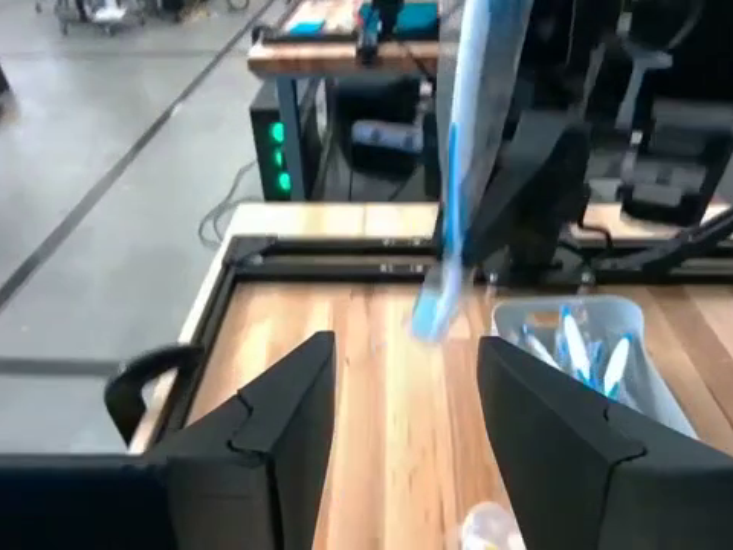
Depth check: which is nearer the camera, the point at (665, 443) or the point at (197, 174)?
Options: the point at (197, 174) | the point at (665, 443)
Answer: the point at (665, 443)
Depth check: which is nearer the camera, the point at (125, 210) or the point at (425, 454)?
Options: the point at (125, 210) | the point at (425, 454)
Answer: the point at (425, 454)
Depth check: which is nearer the camera, the point at (242, 118) or the point at (333, 51)?
Options: the point at (242, 118) | the point at (333, 51)
Answer: the point at (333, 51)
What distance is the point at (96, 119) from the camera at?
Options: 11.2ft | 20.3ft
Answer: 11.2ft
